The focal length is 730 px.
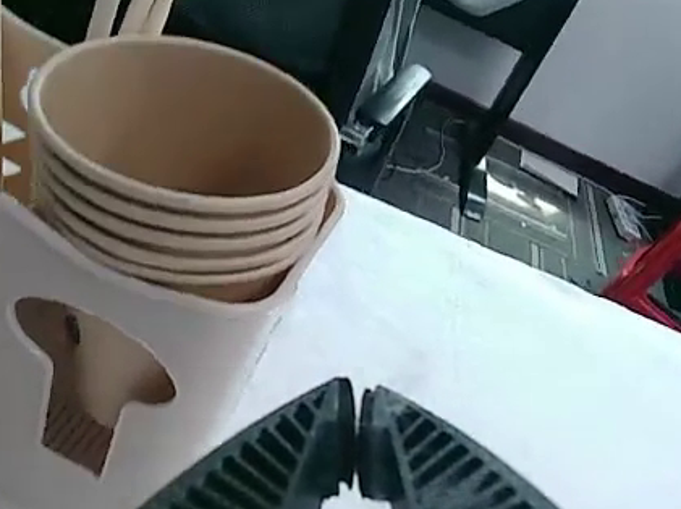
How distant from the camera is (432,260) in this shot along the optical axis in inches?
18.67

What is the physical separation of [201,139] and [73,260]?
62mm

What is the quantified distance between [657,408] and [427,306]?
0.16 metres

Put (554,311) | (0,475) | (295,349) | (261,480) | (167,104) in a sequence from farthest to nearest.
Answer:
1. (554,311)
2. (295,349)
3. (0,475)
4. (167,104)
5. (261,480)

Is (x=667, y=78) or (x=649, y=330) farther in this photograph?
(x=667, y=78)

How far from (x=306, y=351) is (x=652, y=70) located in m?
1.69

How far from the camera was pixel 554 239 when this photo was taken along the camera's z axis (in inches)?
71.48

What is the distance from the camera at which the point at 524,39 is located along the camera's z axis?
1439 mm

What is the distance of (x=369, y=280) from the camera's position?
44.0 centimetres

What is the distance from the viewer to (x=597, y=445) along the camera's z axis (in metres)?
0.40

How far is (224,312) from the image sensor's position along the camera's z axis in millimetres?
187

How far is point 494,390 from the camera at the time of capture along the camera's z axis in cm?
40.7

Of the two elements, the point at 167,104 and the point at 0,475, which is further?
the point at 0,475

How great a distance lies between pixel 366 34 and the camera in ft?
2.06

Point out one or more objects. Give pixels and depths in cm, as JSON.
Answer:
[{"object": "cups", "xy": [180, 176], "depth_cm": 23.6}]

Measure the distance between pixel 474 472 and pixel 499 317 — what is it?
0.36 m

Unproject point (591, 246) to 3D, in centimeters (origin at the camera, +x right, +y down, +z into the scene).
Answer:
(64.1, -2.1, 184.9)

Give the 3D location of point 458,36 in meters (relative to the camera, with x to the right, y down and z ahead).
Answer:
(0.300, -0.554, 1.873)
